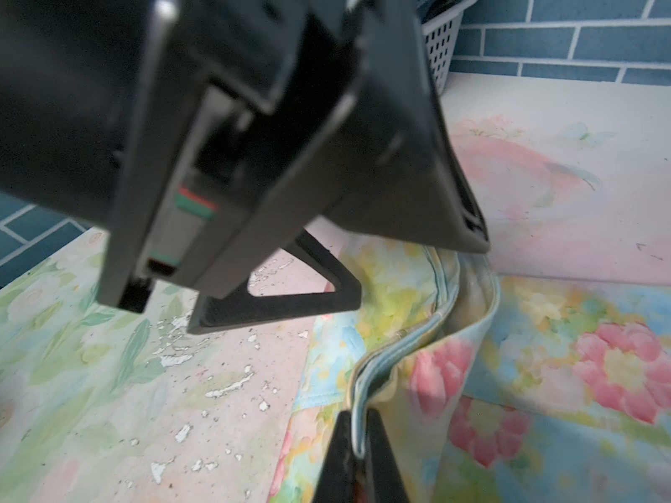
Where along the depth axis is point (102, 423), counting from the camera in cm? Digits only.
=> 24.5
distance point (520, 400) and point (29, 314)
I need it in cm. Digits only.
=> 53.5
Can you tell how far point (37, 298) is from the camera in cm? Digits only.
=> 39.5
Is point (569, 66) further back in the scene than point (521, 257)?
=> Yes
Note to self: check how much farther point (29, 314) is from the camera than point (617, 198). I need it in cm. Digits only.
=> 14.3
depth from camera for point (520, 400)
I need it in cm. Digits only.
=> 16.1
